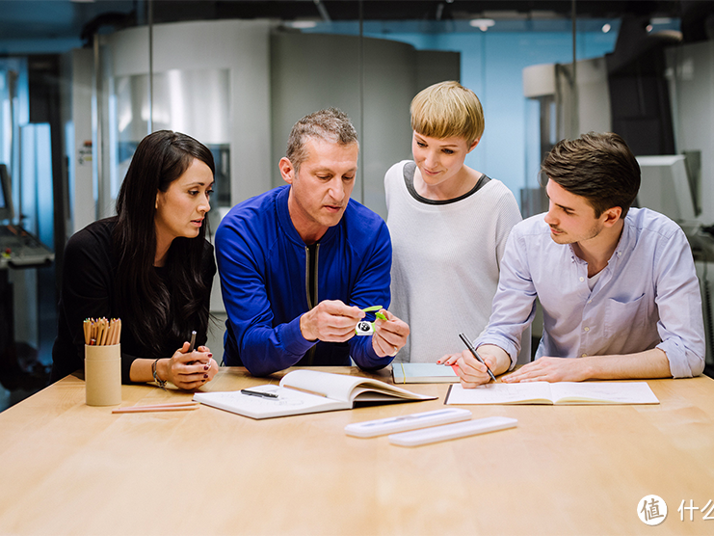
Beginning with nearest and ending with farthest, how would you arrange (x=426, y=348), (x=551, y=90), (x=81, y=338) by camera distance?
(x=81, y=338) < (x=426, y=348) < (x=551, y=90)

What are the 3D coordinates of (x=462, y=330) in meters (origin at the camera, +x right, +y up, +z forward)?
(0.40, -0.24, 2.57)

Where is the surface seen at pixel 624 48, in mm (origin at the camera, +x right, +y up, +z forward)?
(1800, 1472, 4544)

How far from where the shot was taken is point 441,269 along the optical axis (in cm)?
254

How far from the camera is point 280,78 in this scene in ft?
15.1

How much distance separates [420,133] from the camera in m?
2.42

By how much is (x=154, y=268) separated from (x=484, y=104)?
9.85ft

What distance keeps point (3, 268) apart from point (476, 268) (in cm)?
356

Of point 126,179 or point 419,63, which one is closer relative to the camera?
point 126,179

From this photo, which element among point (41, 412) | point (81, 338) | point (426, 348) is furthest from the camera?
point (426, 348)

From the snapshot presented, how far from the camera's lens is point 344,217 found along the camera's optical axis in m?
2.36

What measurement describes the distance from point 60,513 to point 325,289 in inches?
50.3

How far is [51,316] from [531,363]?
12.5 feet

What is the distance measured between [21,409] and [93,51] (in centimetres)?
357

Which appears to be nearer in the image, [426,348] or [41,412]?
[41,412]

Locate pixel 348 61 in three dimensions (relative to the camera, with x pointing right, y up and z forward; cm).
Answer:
(-6, 140, 462)

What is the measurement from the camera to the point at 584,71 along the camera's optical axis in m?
4.55

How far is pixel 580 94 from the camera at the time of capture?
4.55 m

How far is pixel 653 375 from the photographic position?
199 centimetres

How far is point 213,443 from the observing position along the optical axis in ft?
4.82

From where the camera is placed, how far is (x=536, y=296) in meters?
2.36

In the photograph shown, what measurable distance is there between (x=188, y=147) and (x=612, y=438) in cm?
153

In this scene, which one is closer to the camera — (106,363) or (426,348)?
(106,363)
